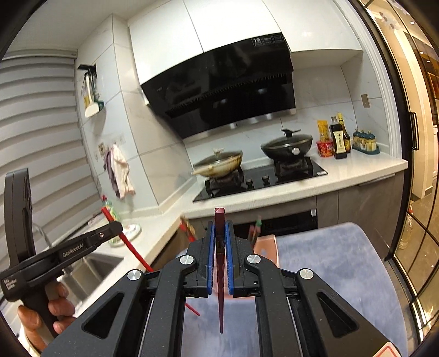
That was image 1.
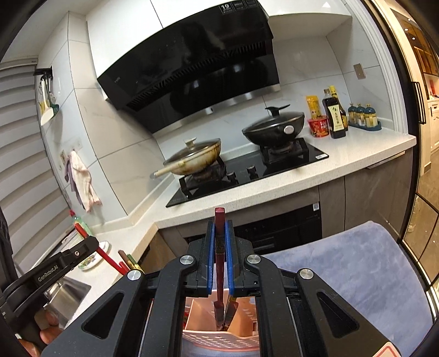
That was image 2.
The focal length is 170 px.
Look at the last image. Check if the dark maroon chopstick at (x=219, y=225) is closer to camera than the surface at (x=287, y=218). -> Yes
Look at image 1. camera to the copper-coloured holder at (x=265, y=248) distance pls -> About 35.8cm
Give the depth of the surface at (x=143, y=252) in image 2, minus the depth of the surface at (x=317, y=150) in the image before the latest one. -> -56.3cm
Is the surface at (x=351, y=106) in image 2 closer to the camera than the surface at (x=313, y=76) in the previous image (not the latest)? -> Yes
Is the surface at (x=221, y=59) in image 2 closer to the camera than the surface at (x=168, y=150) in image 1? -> Yes
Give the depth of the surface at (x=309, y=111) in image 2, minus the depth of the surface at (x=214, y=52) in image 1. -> 23.1cm
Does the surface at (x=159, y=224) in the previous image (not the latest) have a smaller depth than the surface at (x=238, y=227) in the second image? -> No
